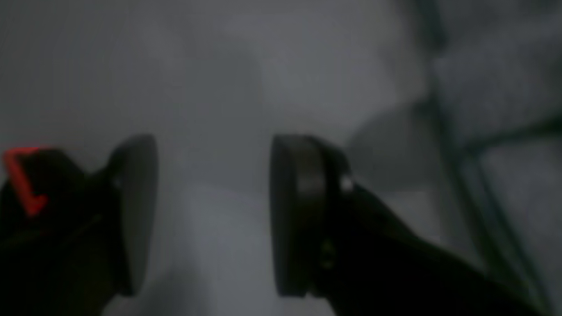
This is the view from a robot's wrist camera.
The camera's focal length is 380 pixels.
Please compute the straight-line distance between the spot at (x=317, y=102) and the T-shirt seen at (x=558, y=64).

About 0.079m.

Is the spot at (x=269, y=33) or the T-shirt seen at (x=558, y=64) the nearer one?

The T-shirt seen at (x=558, y=64) sits closer.

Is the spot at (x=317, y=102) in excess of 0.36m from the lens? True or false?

false

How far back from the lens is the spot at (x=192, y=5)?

That's 0.180m.

